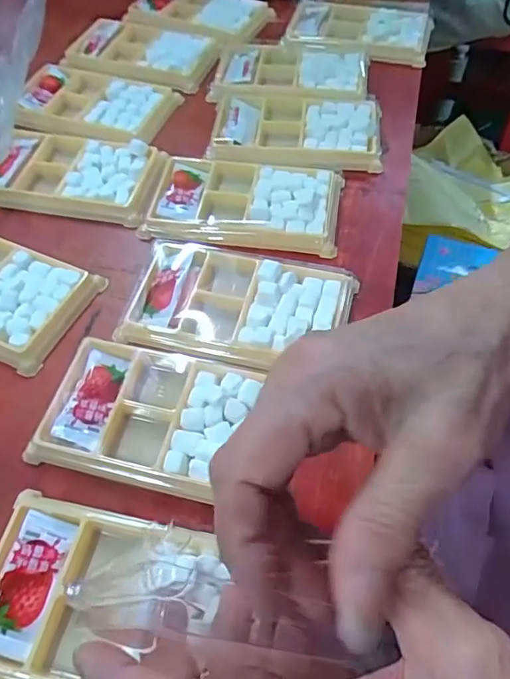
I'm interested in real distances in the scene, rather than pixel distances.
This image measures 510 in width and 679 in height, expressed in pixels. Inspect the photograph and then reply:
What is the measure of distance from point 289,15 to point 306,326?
1.290ft

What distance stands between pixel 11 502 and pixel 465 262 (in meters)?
0.66

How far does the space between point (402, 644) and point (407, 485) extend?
0.144 feet

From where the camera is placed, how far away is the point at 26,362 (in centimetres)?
30.4

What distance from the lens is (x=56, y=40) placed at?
518 millimetres

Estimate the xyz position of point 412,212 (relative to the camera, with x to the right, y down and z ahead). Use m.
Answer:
(0.255, -0.206, 0.831)

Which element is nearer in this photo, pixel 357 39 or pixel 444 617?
pixel 444 617

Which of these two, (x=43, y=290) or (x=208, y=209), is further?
(x=208, y=209)

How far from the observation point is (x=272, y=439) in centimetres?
14.5

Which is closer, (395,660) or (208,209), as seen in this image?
(395,660)

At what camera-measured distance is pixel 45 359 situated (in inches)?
12.12

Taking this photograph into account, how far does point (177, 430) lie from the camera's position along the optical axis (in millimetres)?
274

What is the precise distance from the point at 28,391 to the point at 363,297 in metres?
0.21

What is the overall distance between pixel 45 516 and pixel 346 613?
0.17 metres

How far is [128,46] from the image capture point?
1.604 ft

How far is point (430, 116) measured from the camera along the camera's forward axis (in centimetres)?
143.9

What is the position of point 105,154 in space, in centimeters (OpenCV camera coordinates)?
(-11.6, -14.3, 39.7)

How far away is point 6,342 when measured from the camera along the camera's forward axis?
304mm

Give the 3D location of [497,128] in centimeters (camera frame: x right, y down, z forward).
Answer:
(68.0, -59.4, 144.4)

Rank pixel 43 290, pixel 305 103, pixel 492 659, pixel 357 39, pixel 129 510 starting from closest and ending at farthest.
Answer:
pixel 492 659, pixel 129 510, pixel 43 290, pixel 305 103, pixel 357 39

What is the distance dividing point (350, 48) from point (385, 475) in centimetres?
45.0

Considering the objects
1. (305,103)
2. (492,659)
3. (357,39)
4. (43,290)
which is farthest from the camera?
(357,39)

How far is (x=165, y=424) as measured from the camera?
0.934ft
